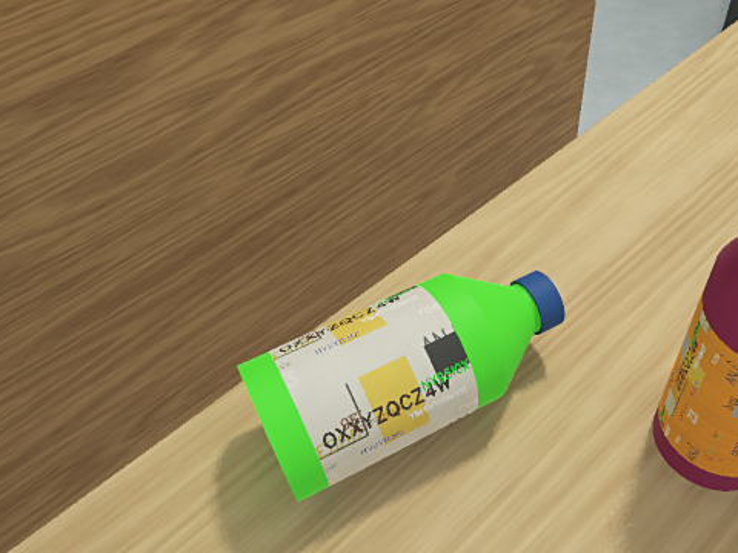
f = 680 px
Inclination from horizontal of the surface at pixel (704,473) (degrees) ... 89
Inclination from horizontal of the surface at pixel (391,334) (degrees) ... 5
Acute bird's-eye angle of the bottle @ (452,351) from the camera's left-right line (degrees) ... 26
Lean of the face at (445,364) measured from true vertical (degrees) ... 46
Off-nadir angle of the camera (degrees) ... 42
